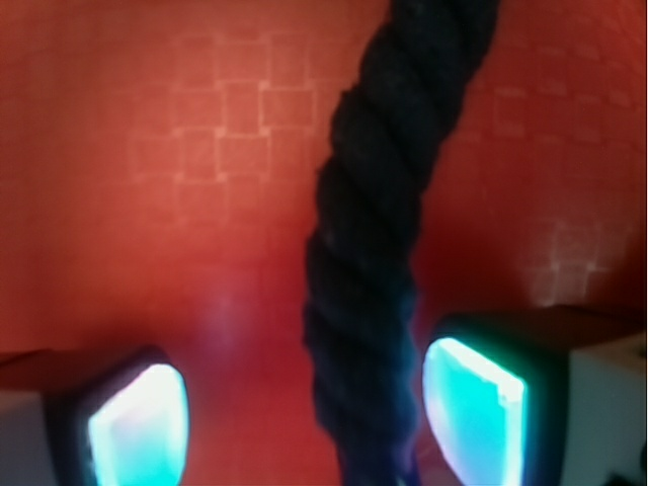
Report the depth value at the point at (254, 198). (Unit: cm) 6.7 centimeters.
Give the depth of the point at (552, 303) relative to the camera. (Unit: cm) 7.0 centimeters.
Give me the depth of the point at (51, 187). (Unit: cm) 6.8 centimeters.
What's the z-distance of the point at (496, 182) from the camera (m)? 0.065 meters.
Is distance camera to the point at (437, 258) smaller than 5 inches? Yes.
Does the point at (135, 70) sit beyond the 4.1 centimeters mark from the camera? Yes.
